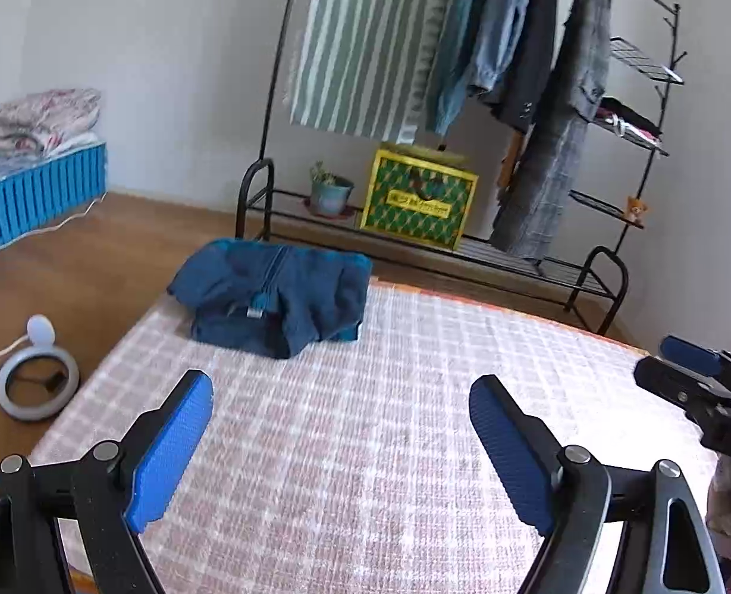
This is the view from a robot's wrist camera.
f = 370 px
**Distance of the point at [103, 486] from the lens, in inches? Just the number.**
2.1

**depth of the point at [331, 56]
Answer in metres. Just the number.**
0.986

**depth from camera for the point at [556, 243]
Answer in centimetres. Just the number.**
156.1

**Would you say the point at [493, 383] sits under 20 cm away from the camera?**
yes

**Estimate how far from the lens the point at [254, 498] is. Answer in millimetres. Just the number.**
341

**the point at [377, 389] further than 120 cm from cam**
no

